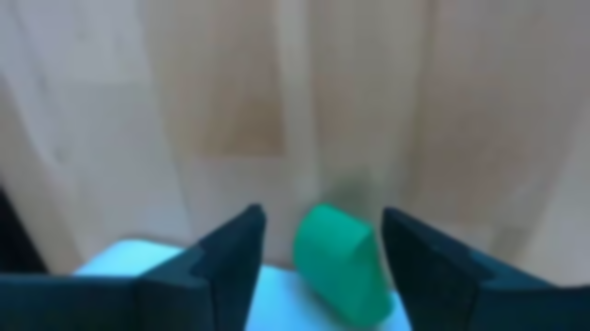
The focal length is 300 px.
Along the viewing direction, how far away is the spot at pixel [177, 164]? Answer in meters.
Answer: 0.125 m
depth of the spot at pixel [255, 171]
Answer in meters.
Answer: 0.119 m
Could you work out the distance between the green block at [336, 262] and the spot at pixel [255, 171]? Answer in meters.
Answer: 0.046 m
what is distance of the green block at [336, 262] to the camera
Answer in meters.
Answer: 0.106 m
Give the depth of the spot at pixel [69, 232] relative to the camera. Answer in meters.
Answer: 0.156 m
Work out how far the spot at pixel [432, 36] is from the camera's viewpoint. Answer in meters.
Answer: 0.088 m
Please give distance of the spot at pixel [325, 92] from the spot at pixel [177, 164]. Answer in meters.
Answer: 0.069 m
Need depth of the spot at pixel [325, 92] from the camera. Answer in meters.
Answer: 0.101 m
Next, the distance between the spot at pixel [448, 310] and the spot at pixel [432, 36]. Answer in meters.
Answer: 0.075 m
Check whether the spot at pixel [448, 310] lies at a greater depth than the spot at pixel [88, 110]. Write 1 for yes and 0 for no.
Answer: 0
